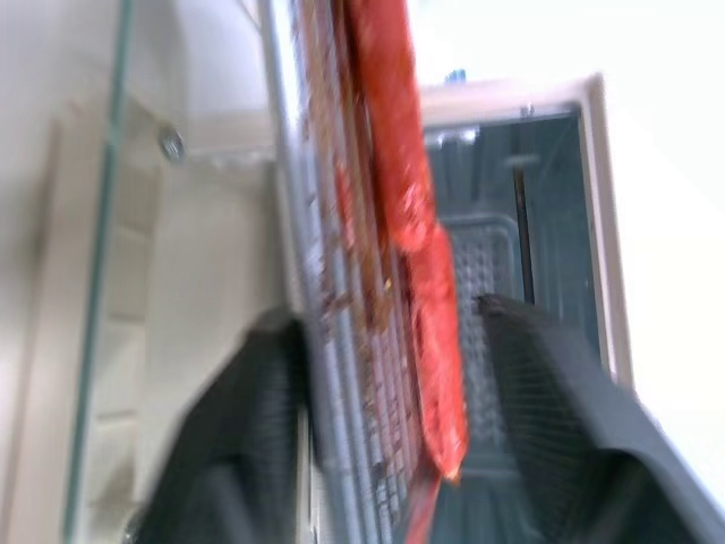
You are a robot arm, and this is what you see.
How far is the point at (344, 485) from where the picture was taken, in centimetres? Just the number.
7.7
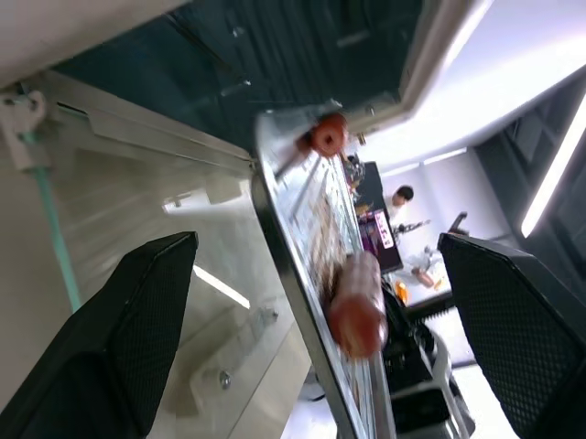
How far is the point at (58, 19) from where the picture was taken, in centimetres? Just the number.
9.1
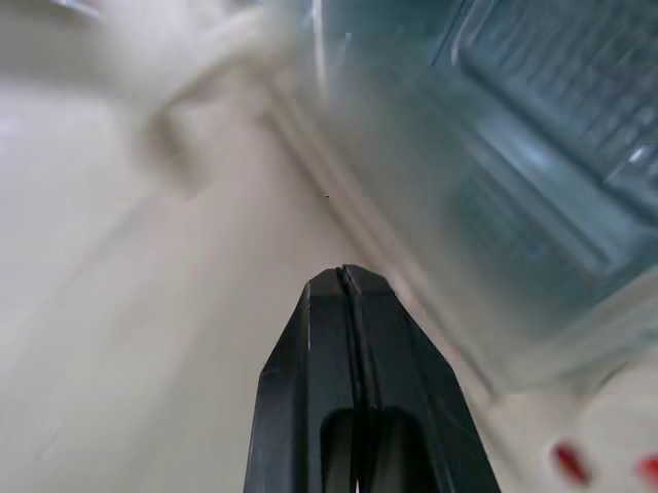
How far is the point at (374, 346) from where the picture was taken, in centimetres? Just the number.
6.6
